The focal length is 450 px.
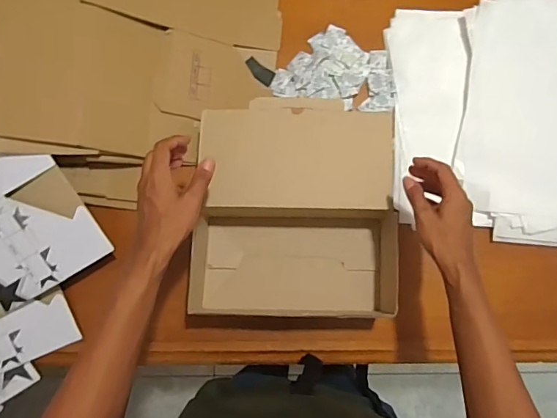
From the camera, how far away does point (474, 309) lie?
18.86 inches

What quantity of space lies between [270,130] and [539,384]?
4.389 feet

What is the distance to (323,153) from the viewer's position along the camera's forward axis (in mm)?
696

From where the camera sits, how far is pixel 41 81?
2.160 feet

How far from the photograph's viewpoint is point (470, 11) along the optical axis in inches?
28.91

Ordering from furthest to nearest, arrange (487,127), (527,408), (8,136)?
(487,127)
(8,136)
(527,408)

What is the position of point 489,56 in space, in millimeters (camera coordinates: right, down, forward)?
(350, -253, 731)

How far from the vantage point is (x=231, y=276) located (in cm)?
73.4

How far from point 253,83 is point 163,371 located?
1.082m

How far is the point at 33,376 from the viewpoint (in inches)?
28.46

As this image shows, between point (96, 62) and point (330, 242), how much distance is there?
1.490ft

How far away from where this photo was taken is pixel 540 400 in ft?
4.719

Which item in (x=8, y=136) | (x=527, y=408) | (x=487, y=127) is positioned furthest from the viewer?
(x=487, y=127)

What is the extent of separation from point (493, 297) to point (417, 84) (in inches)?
14.60

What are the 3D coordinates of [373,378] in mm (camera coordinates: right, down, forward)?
(324, 577, 1518)

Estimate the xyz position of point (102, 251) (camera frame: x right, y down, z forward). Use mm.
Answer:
(-260, 63, 677)

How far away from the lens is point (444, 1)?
2.492 ft

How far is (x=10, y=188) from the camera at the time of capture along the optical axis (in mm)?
659

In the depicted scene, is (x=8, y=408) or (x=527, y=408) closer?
(x=527, y=408)

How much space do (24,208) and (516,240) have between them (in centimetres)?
75.1

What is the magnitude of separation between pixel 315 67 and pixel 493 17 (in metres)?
0.306

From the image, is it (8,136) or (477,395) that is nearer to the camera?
(477,395)

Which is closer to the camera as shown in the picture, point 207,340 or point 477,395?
point 477,395
